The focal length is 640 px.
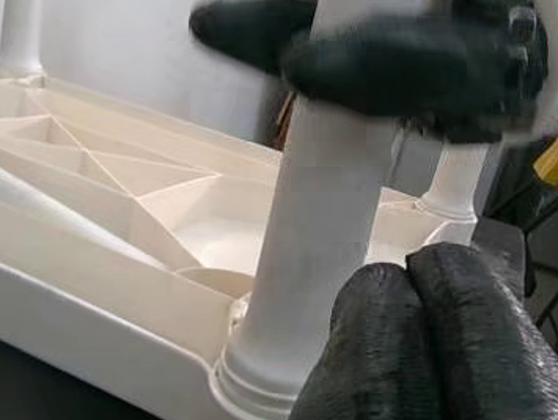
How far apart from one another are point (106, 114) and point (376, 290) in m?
0.52

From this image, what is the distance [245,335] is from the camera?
24.2 cm

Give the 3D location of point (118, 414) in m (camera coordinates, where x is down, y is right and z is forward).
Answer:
(0.083, -0.064, 0.270)

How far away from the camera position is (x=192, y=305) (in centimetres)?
26.4

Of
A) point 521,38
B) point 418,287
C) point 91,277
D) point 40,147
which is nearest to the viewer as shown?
point 418,287

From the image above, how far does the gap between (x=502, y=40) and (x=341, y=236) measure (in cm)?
8.4

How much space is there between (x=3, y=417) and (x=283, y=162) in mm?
147

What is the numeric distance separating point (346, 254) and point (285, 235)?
0.02 m

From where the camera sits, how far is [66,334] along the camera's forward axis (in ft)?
0.91

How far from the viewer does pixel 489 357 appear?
0.06 meters

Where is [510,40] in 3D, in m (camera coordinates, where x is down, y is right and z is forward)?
(-0.053, 0.072, 0.193)

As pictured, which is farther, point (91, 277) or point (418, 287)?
point (91, 277)

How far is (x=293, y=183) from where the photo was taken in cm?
22.3

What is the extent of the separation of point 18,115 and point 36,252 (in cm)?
31.5

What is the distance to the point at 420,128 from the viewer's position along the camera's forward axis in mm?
210

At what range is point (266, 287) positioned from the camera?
236 mm

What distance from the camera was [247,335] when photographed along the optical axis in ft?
0.79

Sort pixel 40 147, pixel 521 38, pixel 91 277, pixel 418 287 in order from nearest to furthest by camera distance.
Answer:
pixel 418 287 < pixel 521 38 < pixel 91 277 < pixel 40 147

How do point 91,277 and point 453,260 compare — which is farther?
point 91,277

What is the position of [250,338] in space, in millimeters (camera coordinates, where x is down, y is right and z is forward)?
(48, -10, 240)

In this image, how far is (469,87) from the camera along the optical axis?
18.4 centimetres
